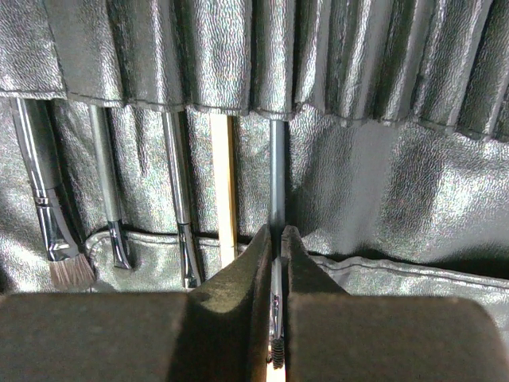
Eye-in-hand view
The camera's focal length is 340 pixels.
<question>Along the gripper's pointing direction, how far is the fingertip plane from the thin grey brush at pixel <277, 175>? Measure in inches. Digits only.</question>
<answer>0.3</answer>
